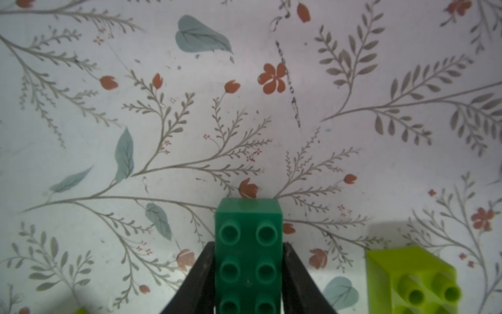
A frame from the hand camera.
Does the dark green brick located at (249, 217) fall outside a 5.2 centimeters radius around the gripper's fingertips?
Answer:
No
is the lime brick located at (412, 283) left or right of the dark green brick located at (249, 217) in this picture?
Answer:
Right
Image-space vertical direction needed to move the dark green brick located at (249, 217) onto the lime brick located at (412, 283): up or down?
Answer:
Down
